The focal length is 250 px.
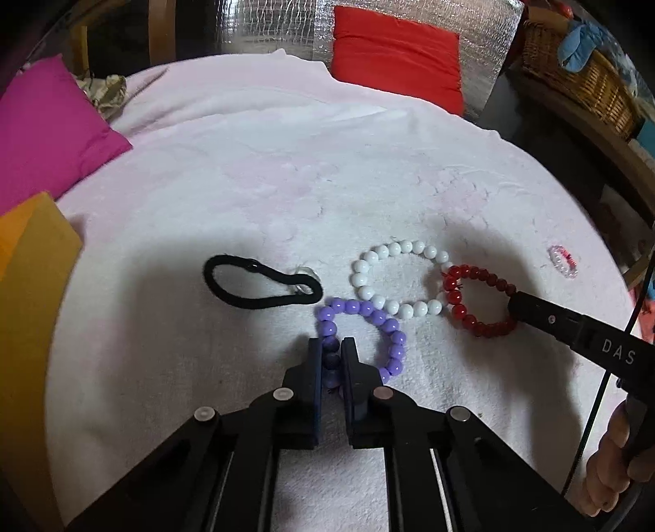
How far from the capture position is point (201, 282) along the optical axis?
5.16 inches

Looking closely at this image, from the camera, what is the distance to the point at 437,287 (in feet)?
0.498

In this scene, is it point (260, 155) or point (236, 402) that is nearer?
point (236, 402)

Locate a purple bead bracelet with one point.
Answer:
(369, 331)

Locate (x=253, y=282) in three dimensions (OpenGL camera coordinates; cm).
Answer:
(-4.1, -0.1, -13.7)

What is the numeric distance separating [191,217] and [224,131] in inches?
6.56

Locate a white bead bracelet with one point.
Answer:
(399, 282)

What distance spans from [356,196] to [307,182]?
41 mm

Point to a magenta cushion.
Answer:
(53,126)

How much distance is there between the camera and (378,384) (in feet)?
0.283

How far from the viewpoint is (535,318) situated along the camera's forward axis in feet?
0.382

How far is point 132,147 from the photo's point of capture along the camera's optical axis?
24.3cm

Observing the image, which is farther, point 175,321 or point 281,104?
point 281,104

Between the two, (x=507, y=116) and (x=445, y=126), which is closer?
(x=445, y=126)

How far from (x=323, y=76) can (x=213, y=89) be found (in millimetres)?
196

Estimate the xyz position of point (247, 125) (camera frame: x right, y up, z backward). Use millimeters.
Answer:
(-100, 197, -261)

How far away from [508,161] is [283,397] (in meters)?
0.502

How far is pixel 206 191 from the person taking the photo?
17.4cm

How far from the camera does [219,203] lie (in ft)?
0.549

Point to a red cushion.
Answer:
[397, 52]

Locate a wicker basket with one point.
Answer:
[581, 77]

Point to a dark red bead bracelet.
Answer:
(479, 300)

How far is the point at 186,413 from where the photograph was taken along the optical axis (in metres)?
0.092
